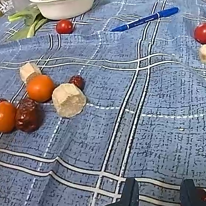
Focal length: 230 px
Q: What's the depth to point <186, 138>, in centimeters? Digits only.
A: 18.3
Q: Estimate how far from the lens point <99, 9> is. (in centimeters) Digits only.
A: 44.5
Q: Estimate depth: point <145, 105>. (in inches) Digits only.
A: 8.8
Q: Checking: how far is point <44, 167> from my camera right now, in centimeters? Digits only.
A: 19.6
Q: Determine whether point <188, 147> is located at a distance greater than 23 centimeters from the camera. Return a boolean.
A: False
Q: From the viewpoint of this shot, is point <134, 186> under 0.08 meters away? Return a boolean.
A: False
